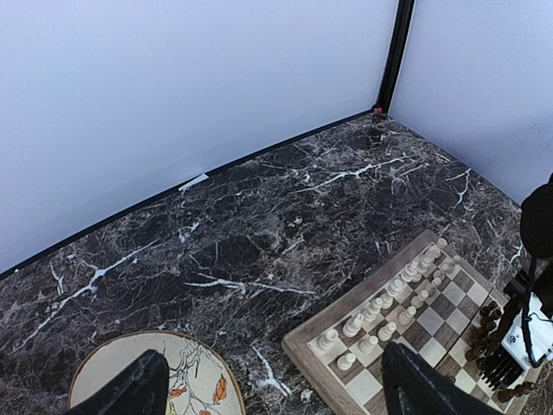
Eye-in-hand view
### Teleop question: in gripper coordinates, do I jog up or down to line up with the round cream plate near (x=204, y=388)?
The gripper should go down.

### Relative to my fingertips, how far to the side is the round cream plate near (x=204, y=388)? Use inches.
Approximately 2.8 in left.

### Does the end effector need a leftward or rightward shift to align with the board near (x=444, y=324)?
For the board near (x=444, y=324), it's right.

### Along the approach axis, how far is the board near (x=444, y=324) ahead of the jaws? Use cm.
Looks like 16.1 cm.

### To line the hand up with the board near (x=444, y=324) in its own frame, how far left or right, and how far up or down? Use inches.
It's 8.5 in right and 6.7 in down in the gripper's frame.

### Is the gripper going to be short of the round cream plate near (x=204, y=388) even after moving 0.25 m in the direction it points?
no

